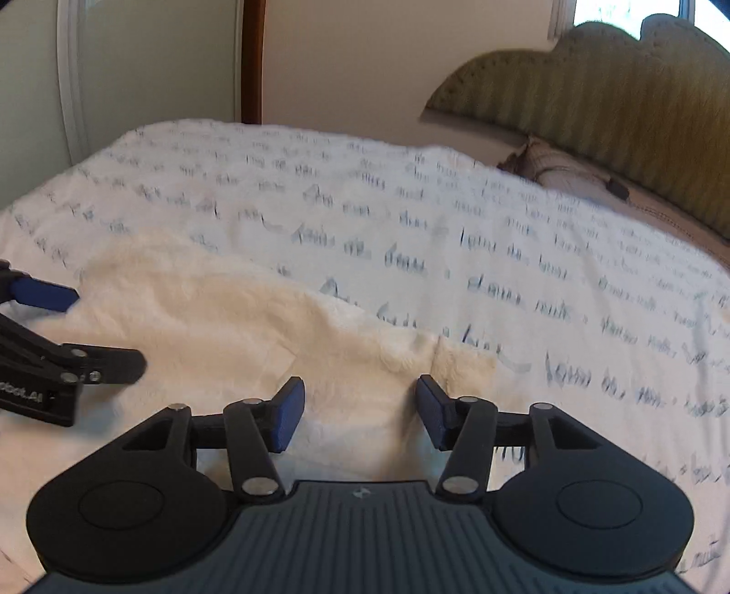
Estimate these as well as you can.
Please tell me the depth of the spot at pixel (441, 294) as seen from the camera. Measure in millimeters. A rough figure will do.
Answer: 245
Please tell me whether the spot at pixel (106, 225) or the spot at pixel (126, 409) is farther from the camera.
Answer: spot at pixel (106, 225)
Measure how far the spot at pixel (96, 423) and the spot at pixel (106, 225) are from each other. Measure in millimeters. A rough figure will do.
Answer: 240
camera to the spot at pixel (239, 415) distance pls
Measure in millimeters. A rough figure will do.
Answer: 86
Which is closer to the camera if you compare the spot at pixel (201, 80) and the spot at pixel (96, 423)?
Answer: spot at pixel (96, 423)
